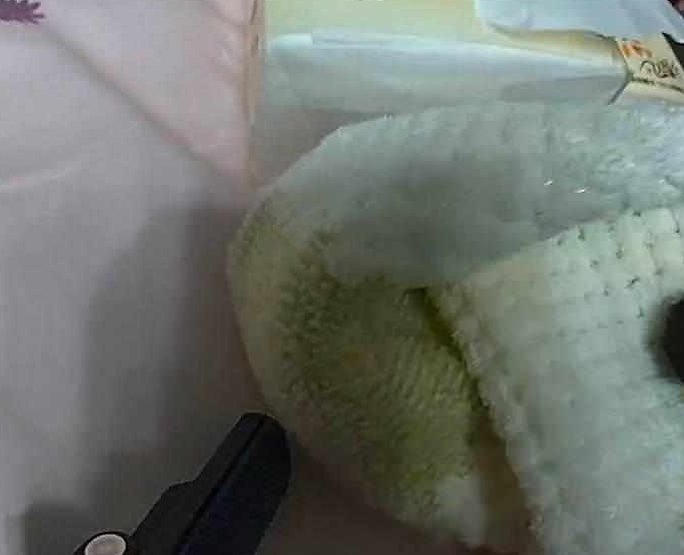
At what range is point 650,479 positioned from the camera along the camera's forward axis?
3.55 inches

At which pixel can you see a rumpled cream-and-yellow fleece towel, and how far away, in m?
(521,289), 0.099 m

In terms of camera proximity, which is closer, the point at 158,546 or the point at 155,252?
the point at 158,546

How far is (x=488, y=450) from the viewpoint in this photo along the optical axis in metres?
0.106

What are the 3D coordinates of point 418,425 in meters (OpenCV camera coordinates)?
(0.013, 0.026, 0.107)

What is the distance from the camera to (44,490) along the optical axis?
10.6cm

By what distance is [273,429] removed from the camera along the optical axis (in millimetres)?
109

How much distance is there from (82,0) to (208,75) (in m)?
0.053

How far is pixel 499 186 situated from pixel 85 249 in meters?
0.091

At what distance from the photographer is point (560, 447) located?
9.4 cm

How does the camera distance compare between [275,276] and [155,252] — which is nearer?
[275,276]

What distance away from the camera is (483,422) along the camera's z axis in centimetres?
10.6

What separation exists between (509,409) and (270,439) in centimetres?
4.3

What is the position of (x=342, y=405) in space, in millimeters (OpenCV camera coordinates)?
(0, 23, 108)

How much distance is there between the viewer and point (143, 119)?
150mm

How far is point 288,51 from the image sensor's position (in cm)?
11.1

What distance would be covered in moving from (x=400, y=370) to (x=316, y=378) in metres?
0.015

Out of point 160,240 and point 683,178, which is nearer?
point 683,178
